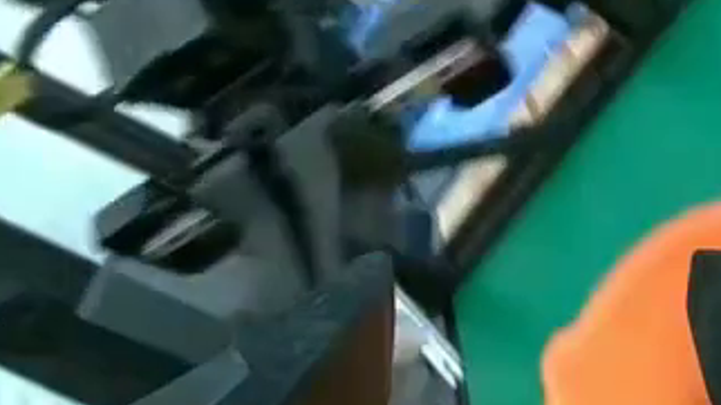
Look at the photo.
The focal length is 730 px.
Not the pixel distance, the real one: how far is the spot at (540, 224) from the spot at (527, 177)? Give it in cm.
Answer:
Approximately 5.8 cm.
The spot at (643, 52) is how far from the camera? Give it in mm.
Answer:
Close to 648 mm.
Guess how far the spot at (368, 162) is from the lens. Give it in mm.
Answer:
I'd say 285 mm.
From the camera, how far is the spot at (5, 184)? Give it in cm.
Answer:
Close to 277.0 cm.
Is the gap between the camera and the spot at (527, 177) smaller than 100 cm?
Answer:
Yes
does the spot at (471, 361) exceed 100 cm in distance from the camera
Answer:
No
